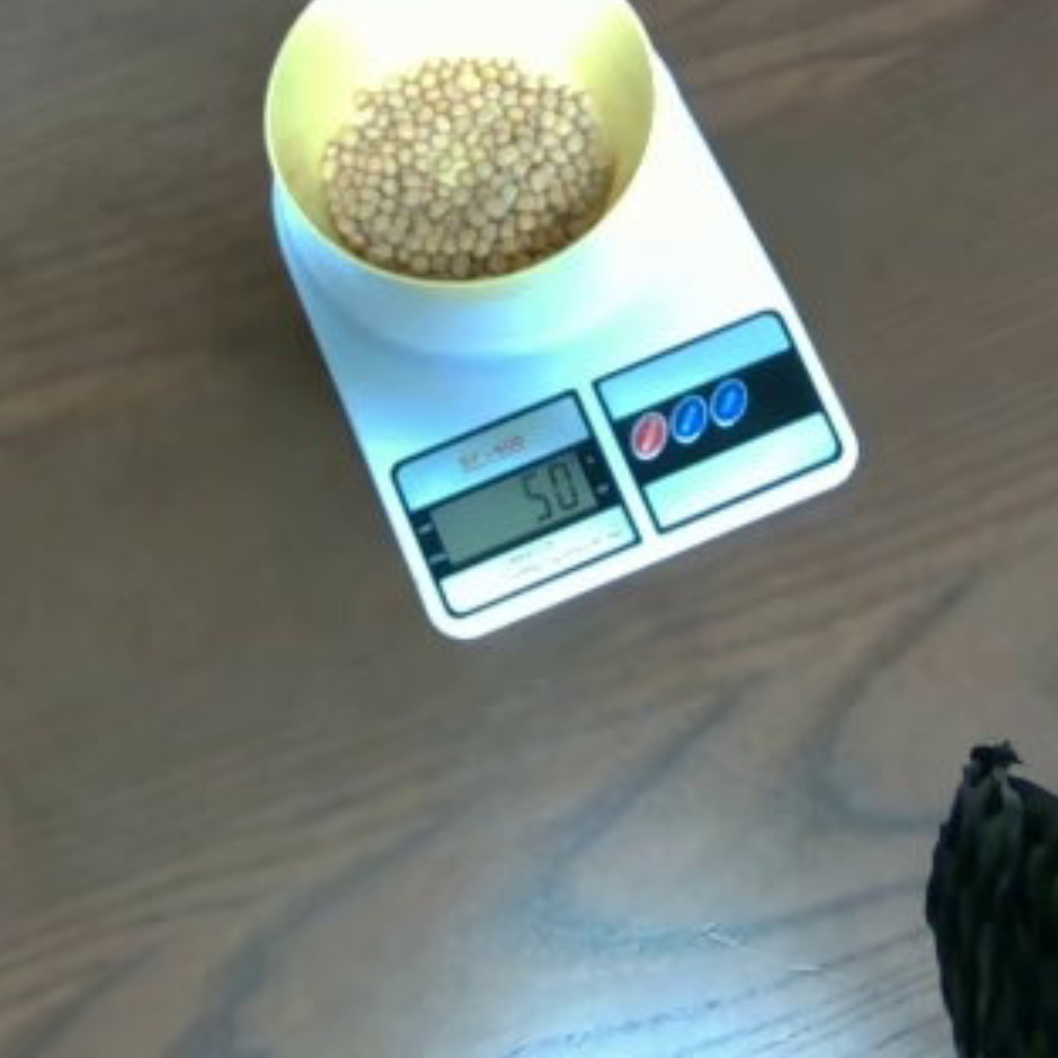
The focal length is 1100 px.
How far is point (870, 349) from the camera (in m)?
0.38
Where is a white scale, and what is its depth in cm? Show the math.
Position in the image: (593, 451)
Edges: (353, 424), (767, 258)
Apparent size = √((767 − 353)² + (424 − 258)²) = 446 px
Actual size ≈ 15.1 cm
Depth = focal length × actual size / apparent size = 1100 × 15.1 / 446 = 37.2 cm
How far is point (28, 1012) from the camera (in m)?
0.35
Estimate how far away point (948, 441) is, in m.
0.37
